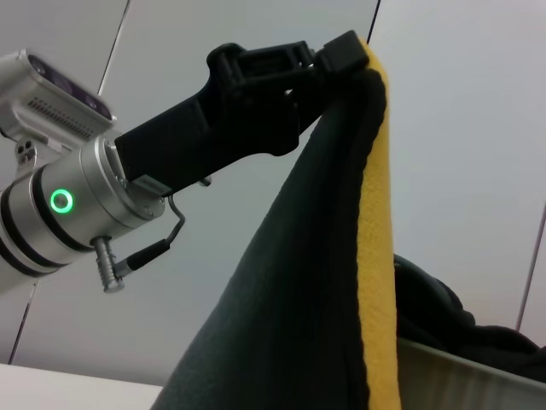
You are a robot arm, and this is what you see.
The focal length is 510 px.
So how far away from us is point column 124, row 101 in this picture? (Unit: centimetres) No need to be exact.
71 cm.
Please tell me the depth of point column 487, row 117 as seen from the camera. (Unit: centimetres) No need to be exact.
69 cm.
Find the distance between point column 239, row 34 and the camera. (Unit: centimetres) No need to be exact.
79 cm.
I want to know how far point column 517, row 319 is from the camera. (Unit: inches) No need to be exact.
27 in.
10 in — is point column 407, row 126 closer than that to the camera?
No.
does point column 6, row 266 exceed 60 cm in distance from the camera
No.
